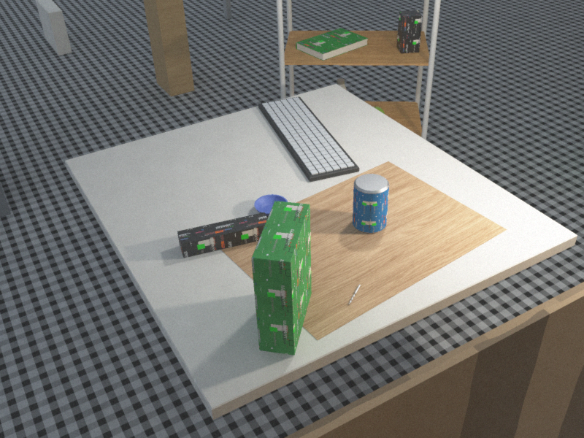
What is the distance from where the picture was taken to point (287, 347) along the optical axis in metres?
1.10

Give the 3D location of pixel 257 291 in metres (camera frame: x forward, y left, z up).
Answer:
(1.040, 0.056, -0.117)

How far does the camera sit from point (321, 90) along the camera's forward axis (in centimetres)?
197.1

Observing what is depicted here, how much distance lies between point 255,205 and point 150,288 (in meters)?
0.32

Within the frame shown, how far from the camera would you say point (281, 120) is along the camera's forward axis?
178.6 centimetres

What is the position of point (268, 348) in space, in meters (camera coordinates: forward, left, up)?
(1.115, 0.041, -0.225)

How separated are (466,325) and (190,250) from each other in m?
1.04

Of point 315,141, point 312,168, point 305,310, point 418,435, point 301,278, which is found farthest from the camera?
point 315,141

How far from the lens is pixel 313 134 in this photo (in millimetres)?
1713

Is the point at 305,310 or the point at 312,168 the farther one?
the point at 312,168

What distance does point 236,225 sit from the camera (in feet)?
4.45

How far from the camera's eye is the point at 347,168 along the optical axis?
1577 mm

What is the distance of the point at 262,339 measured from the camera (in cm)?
110.5

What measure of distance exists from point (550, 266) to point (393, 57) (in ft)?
2.95

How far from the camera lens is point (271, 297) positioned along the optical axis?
104.1cm

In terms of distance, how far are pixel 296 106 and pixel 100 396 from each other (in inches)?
39.14

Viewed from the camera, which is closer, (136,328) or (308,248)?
(308,248)
